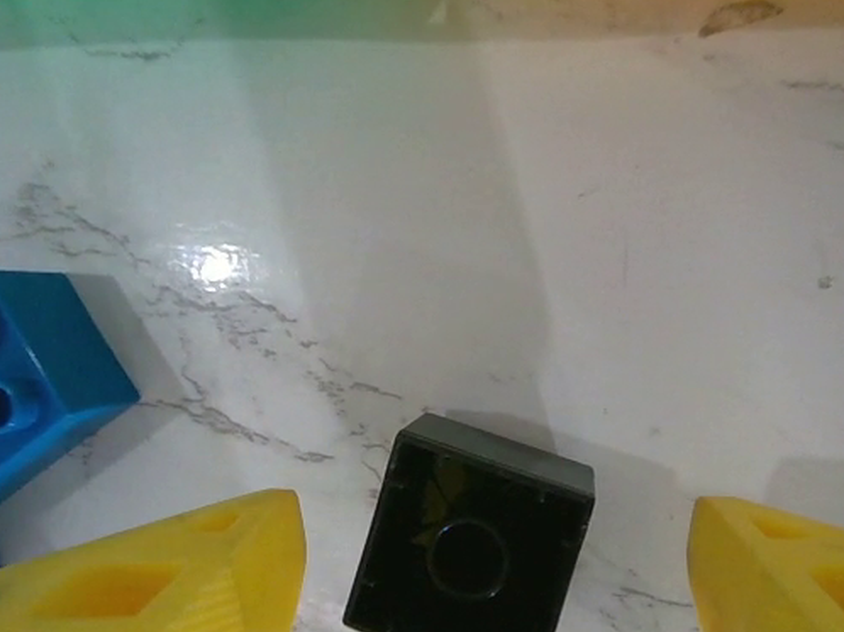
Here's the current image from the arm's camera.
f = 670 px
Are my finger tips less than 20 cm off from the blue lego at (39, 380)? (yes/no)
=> Yes.
